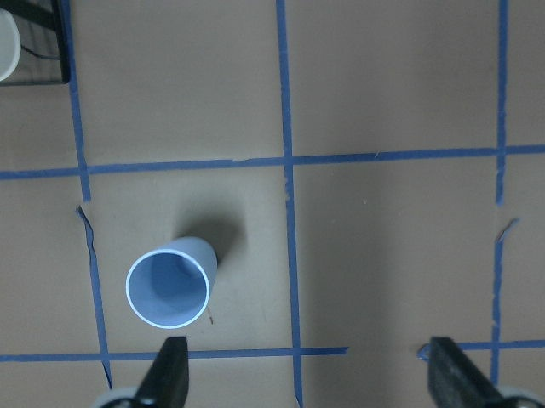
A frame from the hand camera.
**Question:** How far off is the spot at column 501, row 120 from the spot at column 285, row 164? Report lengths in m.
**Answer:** About 0.215 m.

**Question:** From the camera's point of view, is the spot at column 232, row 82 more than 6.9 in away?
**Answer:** Yep.

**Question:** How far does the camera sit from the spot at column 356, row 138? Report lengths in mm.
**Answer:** About 391 mm.

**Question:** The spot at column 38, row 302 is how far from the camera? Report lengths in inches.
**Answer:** About 17.1 in.

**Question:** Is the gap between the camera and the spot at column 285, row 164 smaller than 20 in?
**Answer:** Yep.

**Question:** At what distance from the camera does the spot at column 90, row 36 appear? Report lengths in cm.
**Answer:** About 38.0 cm.

